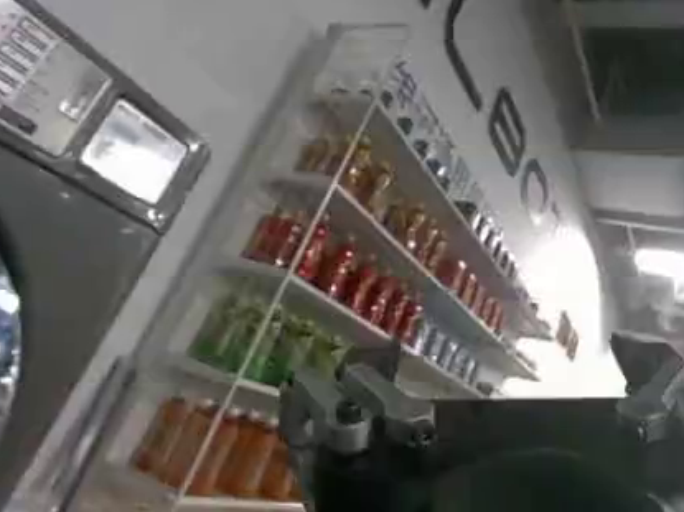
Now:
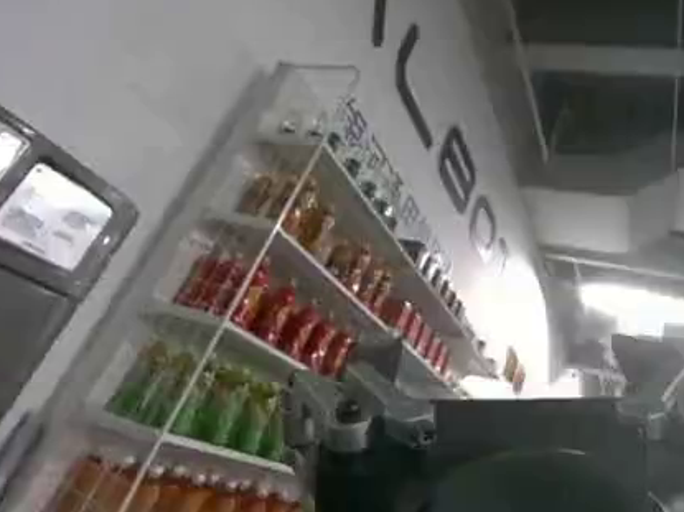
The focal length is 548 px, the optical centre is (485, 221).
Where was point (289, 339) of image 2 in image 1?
[350, 294]
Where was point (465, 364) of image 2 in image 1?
[519, 326]
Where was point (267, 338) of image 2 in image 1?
[329, 291]
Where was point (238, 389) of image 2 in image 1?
[302, 339]
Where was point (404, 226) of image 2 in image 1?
[456, 188]
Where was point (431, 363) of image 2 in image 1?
[485, 322]
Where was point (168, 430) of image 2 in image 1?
[242, 375]
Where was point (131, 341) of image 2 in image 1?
[204, 293]
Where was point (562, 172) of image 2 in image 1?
[615, 133]
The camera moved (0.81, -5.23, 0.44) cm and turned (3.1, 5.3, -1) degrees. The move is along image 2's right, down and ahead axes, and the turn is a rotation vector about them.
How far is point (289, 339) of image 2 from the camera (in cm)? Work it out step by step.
Same point in image 1: (350, 294)
Lens distortion: small
Without the rotation = (350, 294) rotated by (-3.1, -5.3, 1) degrees = (292, 324)
Parallax in y = 324 - 339 = -15 px
Pixels from centre = 324 - 221 = 103 px
Depth = (focal length × move down - pixels from centre × move ahead) / parallax = (548 × (-5.23) - 103 × 0.44) / (-15) = (-2866.04 - 45.32) / (-15) = -2911.36 / (-15) = 194.1 cm
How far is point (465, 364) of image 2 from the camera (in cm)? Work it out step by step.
Same point in image 1: (519, 326)
Lens distortion: small
Without the rotation = (519, 326) rotated by (-3.1, -5.3, 1) degrees = (466, 357)
Parallax in y = 357 - 364 = -7 px, too small to triangulate
Depth by eye ≈ 394.1 cm
